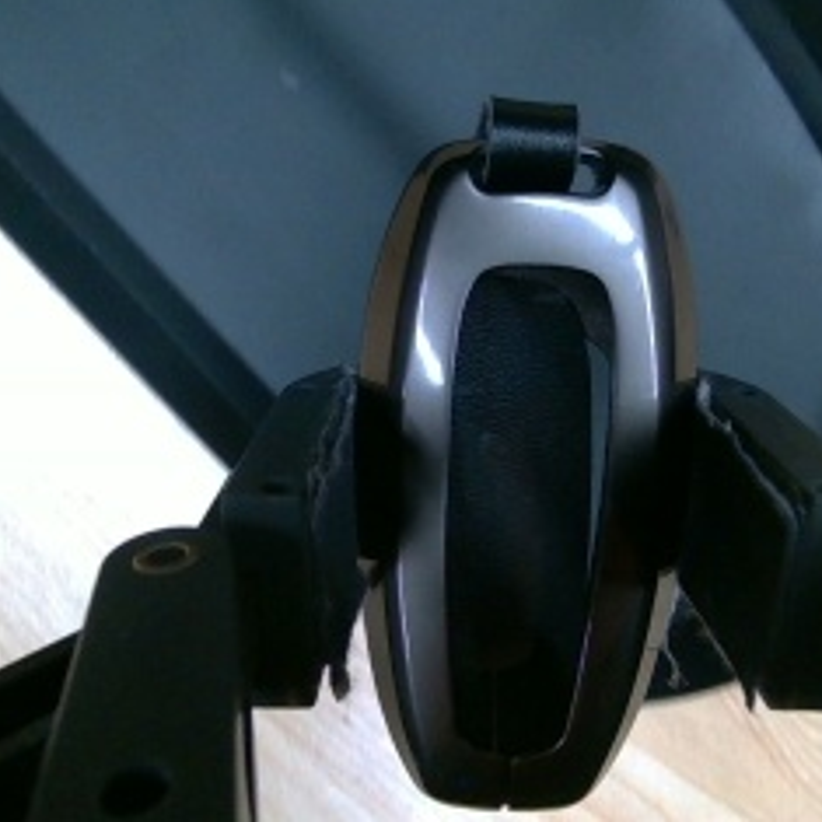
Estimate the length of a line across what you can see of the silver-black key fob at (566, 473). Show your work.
Real span ≈ 3.6 cm
Opposite edges: (362, 473), (683, 473)
Apparent span = 683 - 362 = 321 px
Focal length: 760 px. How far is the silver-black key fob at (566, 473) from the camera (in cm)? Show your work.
Depth = focal length * real span / apparent span = 760 * 3.6 / 321 = 8.5 cm
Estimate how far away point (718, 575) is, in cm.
8.0
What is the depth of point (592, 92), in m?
0.170
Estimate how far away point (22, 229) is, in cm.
16.4
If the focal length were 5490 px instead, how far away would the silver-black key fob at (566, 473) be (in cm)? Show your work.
Depth = focal length * real span / apparent span = 5490 * 3.6 / 321 = 61.6 cm
